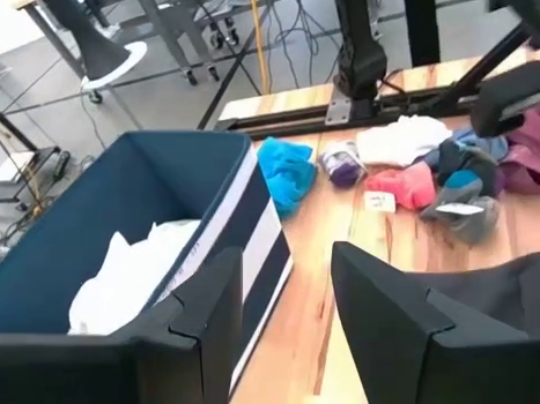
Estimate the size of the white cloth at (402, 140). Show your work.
Physical span ≈ 14.6 cm
Opposite edges: (360, 158), (444, 124)
Span in pixels = √((444 - 360)² + (158 - 124)²) = 91 px
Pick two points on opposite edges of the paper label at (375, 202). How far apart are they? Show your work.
Physical span ≈ 4.8 cm
Opposite edges: (364, 202), (394, 202)
Span in pixels = 394 - 364 = 30 px
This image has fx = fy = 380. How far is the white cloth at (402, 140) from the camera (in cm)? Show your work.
Distance = focal length × physical span / span in pixels = 380 × 14.6 / 91 = 61.0 cm
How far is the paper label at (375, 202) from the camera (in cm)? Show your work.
Distance = focal length × physical span / span in pixels = 380 × 4.8 / 30 = 60.8 cm
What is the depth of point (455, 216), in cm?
51.7
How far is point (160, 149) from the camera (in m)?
0.568
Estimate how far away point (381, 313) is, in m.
0.074
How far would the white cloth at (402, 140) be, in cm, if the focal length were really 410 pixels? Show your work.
Distance = focal length × physical span / span in pixels = 410 × 14.6 / 91 = 65.8 cm
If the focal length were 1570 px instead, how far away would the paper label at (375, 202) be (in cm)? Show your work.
Distance = focal length × physical span / span in pixels = 1570 × 4.8 / 30 = 251.2 cm
